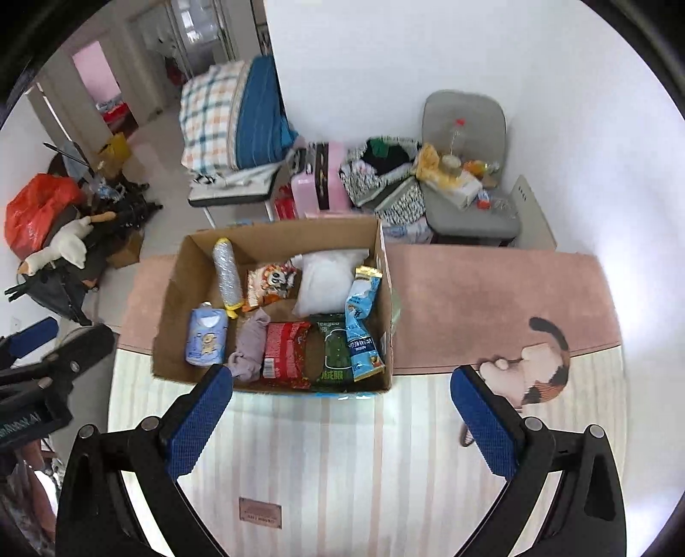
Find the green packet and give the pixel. 336,349
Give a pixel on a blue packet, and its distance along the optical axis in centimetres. 362,321, 36.7 cm
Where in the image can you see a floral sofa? The camera can't see the floral sofa from here.
